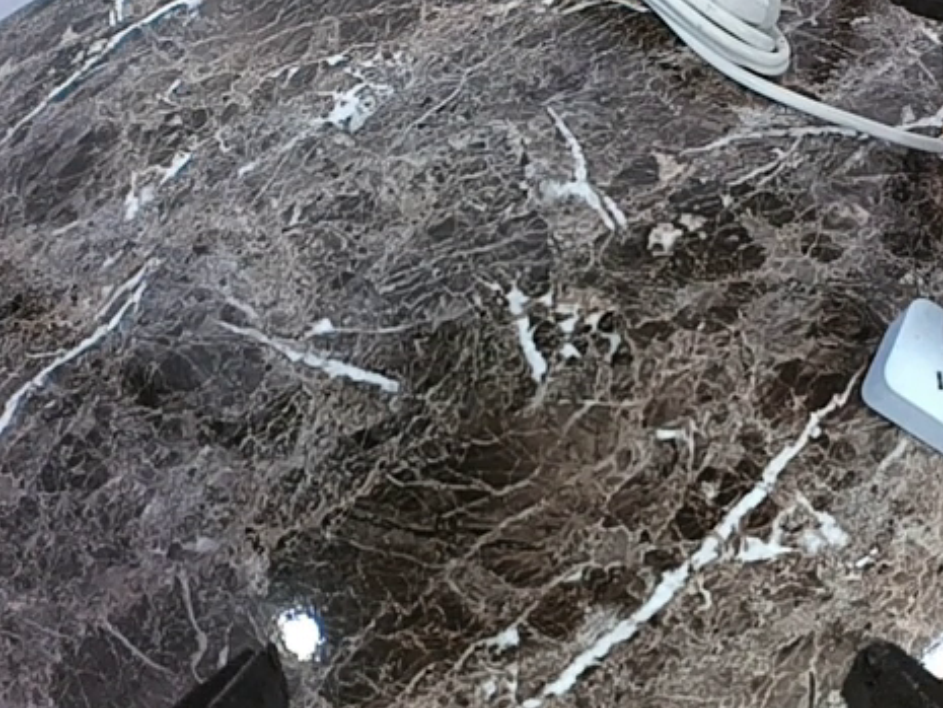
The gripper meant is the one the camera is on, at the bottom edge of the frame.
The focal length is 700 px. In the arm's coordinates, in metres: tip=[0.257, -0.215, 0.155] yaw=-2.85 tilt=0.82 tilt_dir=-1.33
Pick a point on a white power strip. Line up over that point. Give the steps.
White power strip: pixel (925, 384)
Spot straight below the gripper: (554, 644)
Offset right in the image ≈ 0.139 m
Offset up in the image ≈ 0.083 m
Image right, in the arm's axes = (cos(yaw), sin(yaw)) = (cos(-2.85), sin(-2.85)) = (-0.958, -0.287)
Image up, in the arm's axes = (-sin(yaw), cos(yaw)) = (0.287, -0.958)
Move = offset right × image right + offset up × image up = 0.139 × (-0.958, -0.287) + 0.083 × (0.287, -0.958) = (-0.109, -0.119) m
New position = tip + move = (0.257, -0.215) + (-0.109, -0.119) = (0.148, -0.334) m
Distance to move = √((-0.109)² + (-0.119)²) = 0.161 m
Lined up before the move (within 0.02 m)? 0.161 ≥ 0.02, so no
